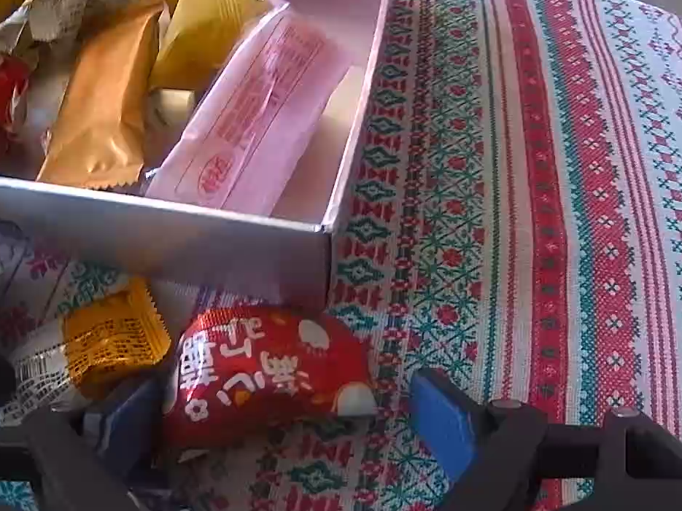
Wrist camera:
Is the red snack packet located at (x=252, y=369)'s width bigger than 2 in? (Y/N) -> N
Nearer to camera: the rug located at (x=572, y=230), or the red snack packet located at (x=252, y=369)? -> the red snack packet
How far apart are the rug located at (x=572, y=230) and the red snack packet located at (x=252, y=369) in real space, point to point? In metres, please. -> approximately 0.134 m
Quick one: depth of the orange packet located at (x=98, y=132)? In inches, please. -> approximately 6.9 in
